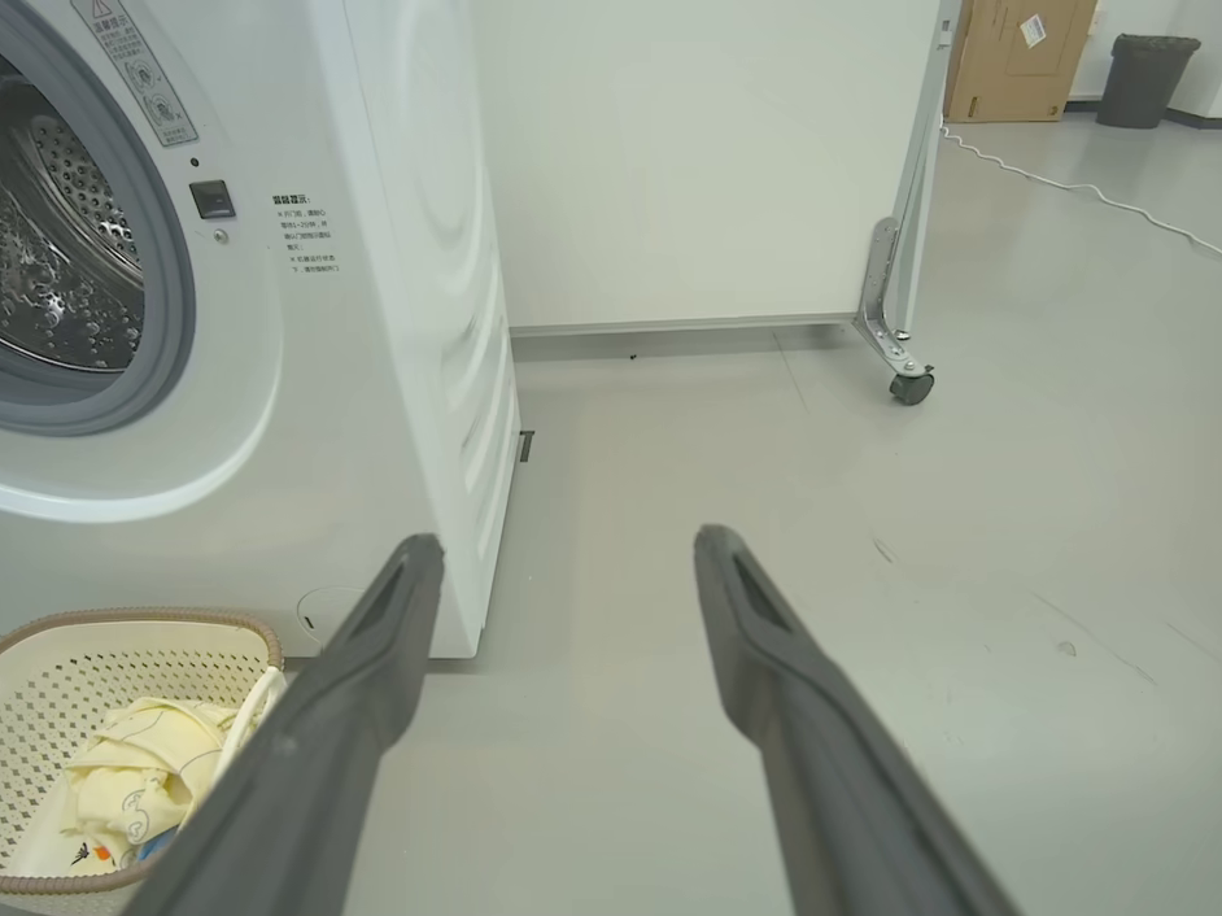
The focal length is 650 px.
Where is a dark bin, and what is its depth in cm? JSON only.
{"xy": [1150, 78], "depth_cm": 223.7}
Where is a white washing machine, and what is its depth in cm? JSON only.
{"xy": [353, 427], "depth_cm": 45.5}
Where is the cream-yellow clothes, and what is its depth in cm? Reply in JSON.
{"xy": [130, 780], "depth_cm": 47.0}
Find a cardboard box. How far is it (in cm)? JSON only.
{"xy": [1020, 59], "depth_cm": 227.6}
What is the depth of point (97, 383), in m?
0.48
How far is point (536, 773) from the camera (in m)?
0.56
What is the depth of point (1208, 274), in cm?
122.9
